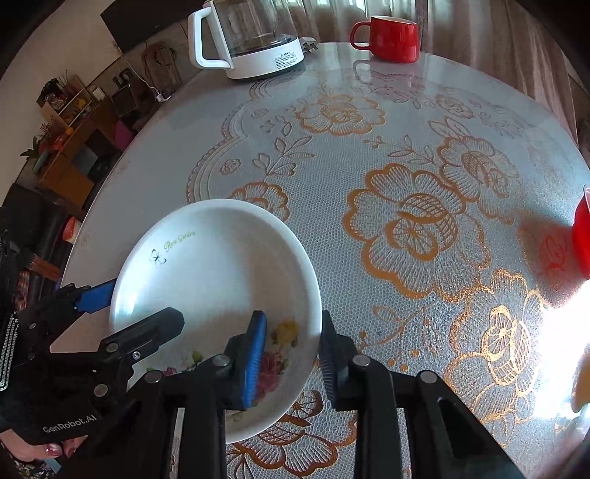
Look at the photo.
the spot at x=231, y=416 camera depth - 0.098 m
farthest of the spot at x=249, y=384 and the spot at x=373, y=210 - the spot at x=373, y=210
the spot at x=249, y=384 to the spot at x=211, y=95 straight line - 0.382 m
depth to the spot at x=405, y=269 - 0.130 m
